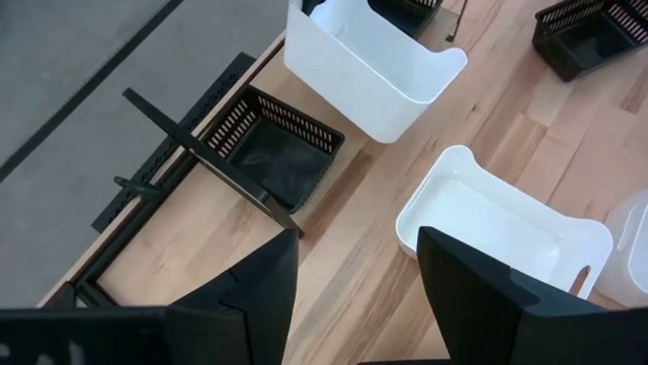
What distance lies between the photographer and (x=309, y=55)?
377mm

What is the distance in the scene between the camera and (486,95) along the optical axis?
1.625ft

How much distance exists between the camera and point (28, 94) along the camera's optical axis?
1719 mm

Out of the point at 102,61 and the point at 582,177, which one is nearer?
the point at 582,177

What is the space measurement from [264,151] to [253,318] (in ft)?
1.363

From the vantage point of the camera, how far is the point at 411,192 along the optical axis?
18.05 inches

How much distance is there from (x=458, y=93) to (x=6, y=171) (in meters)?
2.062

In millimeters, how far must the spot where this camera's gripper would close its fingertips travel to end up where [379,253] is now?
339

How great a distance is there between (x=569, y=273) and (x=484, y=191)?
132 millimetres

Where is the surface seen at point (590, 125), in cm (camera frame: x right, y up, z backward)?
(37.7, 8.6, -46.3)

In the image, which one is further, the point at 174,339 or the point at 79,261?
the point at 79,261

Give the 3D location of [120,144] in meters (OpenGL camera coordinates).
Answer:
(-0.985, 0.197, -1.554)

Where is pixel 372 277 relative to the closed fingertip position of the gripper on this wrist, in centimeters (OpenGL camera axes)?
(4.9, -10.0, -31.7)

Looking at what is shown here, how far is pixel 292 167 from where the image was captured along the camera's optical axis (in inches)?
17.93

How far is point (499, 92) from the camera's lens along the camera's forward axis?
49.5 cm

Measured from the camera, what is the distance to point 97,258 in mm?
459

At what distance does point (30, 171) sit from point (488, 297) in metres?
2.092

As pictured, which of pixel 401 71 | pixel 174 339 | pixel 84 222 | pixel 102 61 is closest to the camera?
pixel 174 339

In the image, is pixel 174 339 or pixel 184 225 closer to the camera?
pixel 174 339

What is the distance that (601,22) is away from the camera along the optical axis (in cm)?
51.4

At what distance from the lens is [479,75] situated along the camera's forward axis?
508 mm

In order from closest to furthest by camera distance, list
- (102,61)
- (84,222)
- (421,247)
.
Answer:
1. (421,247)
2. (84,222)
3. (102,61)

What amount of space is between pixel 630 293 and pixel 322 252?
342 mm

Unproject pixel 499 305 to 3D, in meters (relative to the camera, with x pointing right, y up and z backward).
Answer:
(0.034, -0.023, -0.064)

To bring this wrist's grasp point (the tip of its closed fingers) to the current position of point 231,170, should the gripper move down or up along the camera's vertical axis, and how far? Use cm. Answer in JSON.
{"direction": "up", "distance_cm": 3.2}

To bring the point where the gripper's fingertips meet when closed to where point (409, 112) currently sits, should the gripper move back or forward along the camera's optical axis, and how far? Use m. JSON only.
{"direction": "forward", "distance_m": 0.229}

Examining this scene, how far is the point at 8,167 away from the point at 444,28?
2045mm
